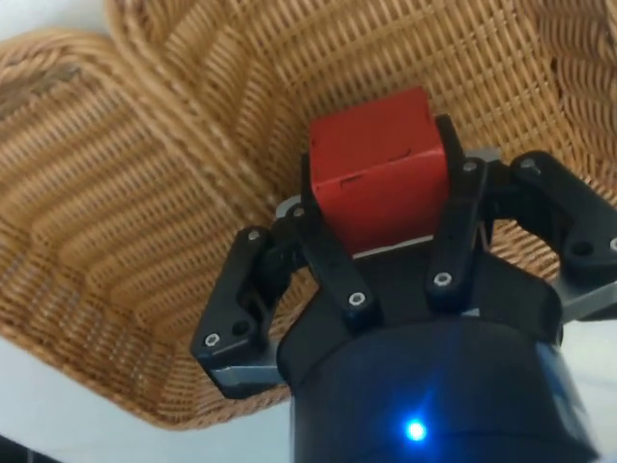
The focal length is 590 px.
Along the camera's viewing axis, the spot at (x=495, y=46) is 0.305 m out.
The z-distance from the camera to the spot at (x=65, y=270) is 0.408 m.
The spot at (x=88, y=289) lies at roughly 0.421 m from the camera.
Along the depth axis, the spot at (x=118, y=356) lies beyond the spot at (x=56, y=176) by 0.080 m.
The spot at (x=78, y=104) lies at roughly 0.323 m from the camera.
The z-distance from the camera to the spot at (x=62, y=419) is 0.575 m.
